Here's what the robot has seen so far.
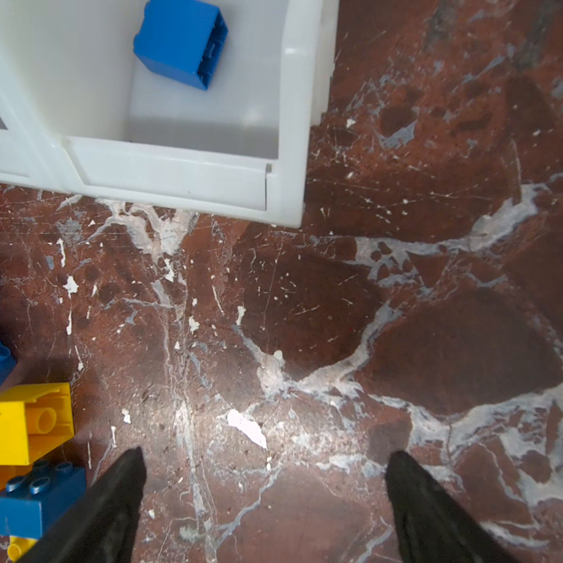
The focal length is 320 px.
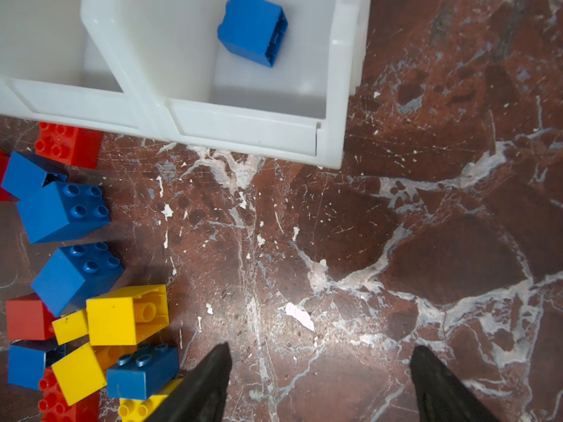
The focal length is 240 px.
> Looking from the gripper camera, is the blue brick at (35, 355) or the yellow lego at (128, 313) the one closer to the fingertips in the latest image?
yellow lego
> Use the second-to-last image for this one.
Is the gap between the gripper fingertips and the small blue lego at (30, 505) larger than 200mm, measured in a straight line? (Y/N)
N.
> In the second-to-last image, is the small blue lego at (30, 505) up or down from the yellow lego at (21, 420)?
down
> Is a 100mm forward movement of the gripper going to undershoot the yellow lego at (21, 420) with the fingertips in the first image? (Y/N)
N.
